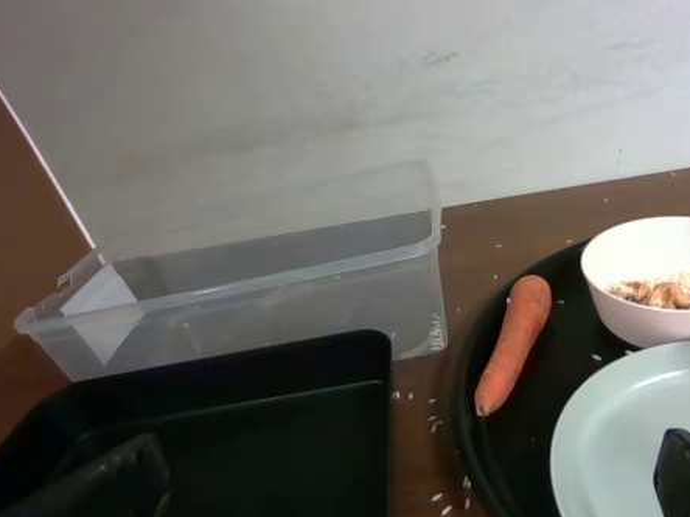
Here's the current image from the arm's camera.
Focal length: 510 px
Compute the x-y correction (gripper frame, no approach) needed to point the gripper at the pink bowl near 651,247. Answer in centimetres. right 17.8 cm, down 7.3 cm
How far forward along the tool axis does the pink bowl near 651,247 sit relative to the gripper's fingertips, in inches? 11.1 in
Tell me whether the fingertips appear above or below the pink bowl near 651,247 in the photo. below
